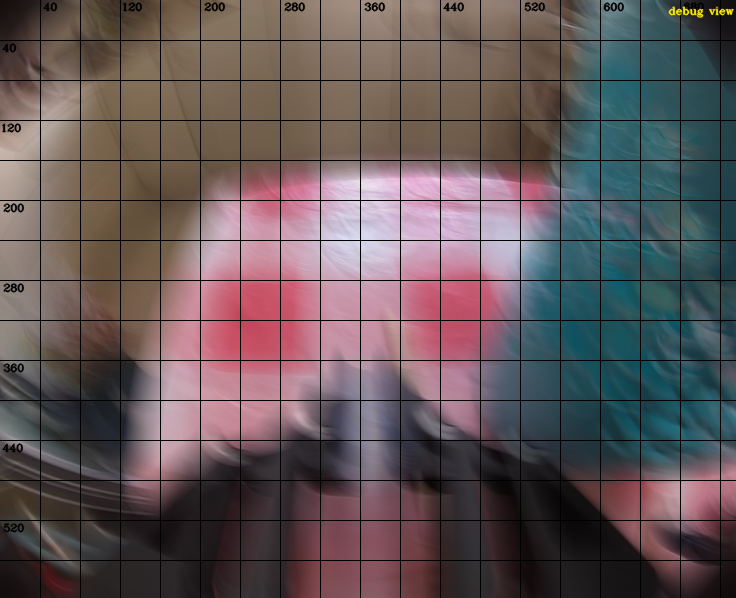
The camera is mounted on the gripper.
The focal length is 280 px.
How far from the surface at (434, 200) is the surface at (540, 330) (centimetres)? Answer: about 16.3 centimeters
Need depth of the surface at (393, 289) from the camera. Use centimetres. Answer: about 15.8 centimeters
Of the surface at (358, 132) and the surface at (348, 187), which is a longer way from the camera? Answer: the surface at (358, 132)
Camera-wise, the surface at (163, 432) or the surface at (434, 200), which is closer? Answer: the surface at (163, 432)
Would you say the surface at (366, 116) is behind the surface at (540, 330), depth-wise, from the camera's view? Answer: yes
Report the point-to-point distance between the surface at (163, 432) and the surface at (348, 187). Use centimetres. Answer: about 20.7 centimeters
